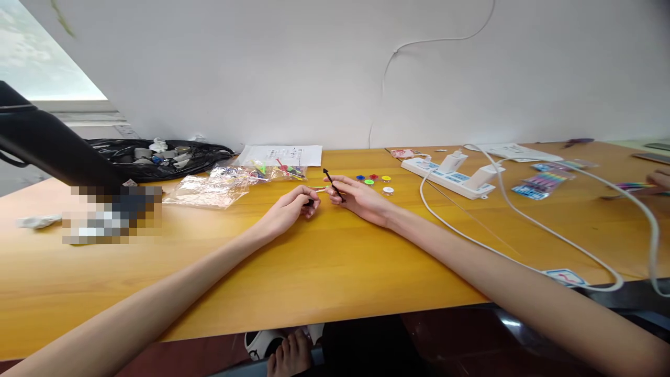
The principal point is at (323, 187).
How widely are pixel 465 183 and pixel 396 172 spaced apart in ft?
0.524

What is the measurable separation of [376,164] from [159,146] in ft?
2.317

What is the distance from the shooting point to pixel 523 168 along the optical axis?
0.530 m

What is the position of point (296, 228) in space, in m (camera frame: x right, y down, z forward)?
(-0.048, 0.099, 0.298)

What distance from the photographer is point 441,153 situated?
0.635 meters

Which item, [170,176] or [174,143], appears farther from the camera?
[174,143]

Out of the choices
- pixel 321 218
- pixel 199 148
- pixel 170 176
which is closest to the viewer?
pixel 321 218

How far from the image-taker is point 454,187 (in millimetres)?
393

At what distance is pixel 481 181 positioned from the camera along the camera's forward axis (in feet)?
1.147

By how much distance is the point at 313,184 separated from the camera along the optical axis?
1.420 ft

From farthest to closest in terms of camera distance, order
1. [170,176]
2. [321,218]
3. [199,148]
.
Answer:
[199,148] → [170,176] → [321,218]

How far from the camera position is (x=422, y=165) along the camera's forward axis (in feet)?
1.506

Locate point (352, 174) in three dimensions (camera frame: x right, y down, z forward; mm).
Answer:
(83, -47, 471)

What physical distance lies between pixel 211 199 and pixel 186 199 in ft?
0.193

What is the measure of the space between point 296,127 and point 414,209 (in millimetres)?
568

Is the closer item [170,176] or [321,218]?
[321,218]

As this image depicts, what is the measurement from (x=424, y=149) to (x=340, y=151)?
326 mm

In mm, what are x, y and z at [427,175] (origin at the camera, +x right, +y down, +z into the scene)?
(271, -39, 431)

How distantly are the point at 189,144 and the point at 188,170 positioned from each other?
170mm

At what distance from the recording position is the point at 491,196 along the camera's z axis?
379 mm

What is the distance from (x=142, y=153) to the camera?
49.2 cm

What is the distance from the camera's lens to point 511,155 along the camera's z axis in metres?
0.573
